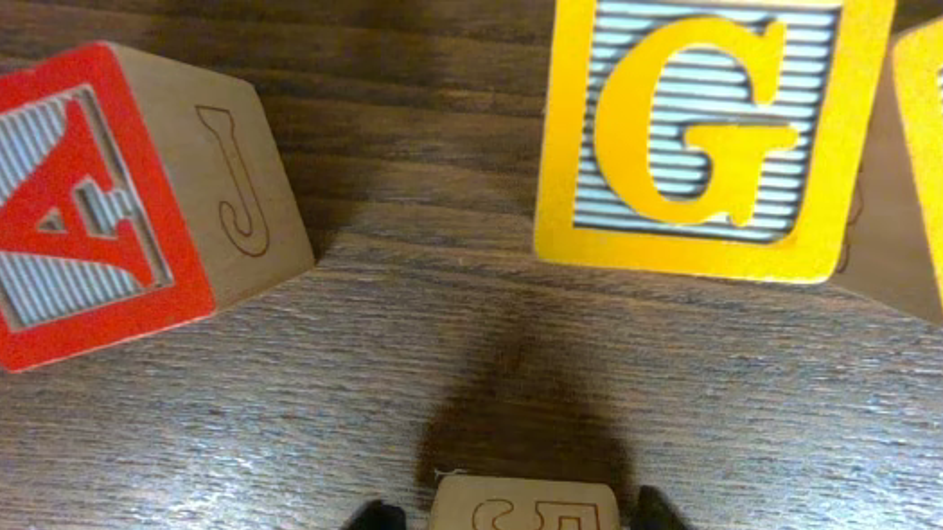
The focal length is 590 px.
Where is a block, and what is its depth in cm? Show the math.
Location: (110, 214)
Edge pixels: (55, 58), (151, 331)
Apparent span = sqrt((151 - 55)^2 + (331 - 58)^2) = 289 px
True span: about 3.0 cm
Depth = focal length * true span / apparent span = 590 * 3.0 / 289 = 6.1 cm
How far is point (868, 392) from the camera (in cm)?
9.3
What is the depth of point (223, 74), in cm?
8.2
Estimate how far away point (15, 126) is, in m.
0.063
